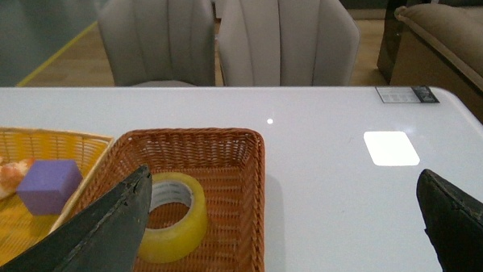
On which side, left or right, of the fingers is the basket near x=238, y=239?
left
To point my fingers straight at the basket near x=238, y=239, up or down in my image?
down
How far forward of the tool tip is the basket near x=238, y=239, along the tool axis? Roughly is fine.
21 centimeters
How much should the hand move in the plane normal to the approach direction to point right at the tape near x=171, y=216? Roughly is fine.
14 centimeters to the left, then 31 centimeters down
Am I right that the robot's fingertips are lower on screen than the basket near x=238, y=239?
no
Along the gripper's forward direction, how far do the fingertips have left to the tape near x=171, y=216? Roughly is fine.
25 centimeters
